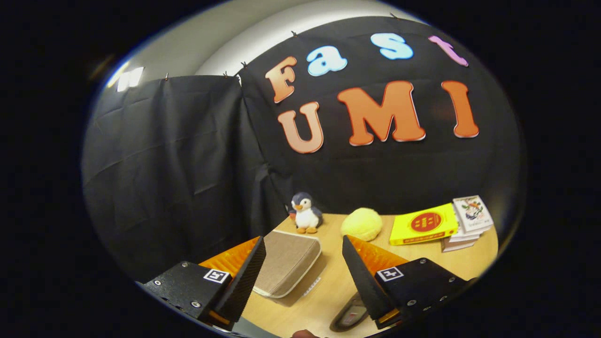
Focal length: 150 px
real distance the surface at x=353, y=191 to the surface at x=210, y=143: 39 in
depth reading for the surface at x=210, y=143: 35 in
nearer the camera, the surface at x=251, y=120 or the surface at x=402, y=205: The surface at x=402, y=205
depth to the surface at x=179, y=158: 27 in
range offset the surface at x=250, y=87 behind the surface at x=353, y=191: 8 in
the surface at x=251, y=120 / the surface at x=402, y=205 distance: 51 in
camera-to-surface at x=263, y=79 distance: 37 in
